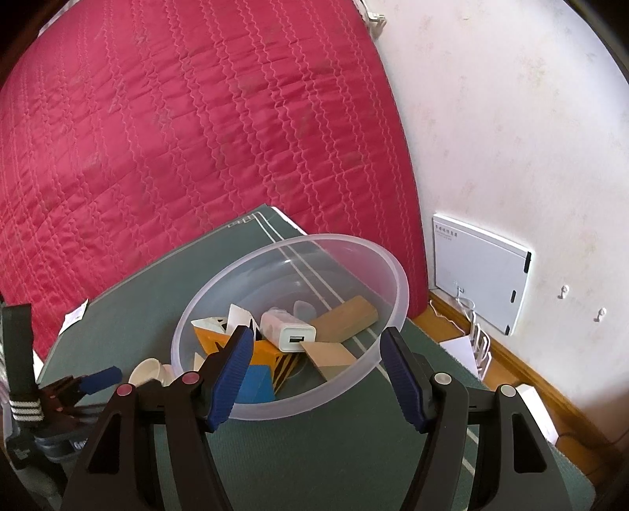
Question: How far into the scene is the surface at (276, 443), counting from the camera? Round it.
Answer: 13 centimeters

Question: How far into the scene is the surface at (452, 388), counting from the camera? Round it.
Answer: 6 centimeters

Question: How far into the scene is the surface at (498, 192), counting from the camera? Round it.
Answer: 49 centimeters

